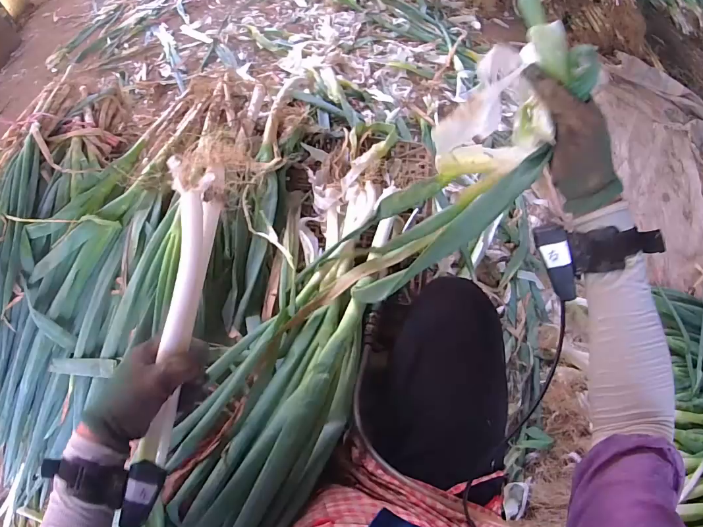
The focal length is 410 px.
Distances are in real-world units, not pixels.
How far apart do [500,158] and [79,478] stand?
502mm

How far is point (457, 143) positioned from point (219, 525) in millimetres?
507

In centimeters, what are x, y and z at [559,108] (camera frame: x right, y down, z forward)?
(18.9, -13.9, 30.4)

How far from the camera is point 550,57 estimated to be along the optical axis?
12.29 inches

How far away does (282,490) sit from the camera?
41.0 cm

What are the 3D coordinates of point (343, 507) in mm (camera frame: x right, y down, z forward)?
(3, 279, 410)

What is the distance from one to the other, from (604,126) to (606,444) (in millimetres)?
271

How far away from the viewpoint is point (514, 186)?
38.3 cm

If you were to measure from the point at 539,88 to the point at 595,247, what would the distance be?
0.15m

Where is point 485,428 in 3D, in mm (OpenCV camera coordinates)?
(186, 205, 483)

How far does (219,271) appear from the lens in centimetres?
71.0

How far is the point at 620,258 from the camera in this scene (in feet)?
0.99

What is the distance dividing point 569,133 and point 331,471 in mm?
494

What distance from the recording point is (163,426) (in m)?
0.36

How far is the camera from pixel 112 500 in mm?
268

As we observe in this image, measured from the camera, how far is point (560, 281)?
347 mm

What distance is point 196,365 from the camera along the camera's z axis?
0.36 meters
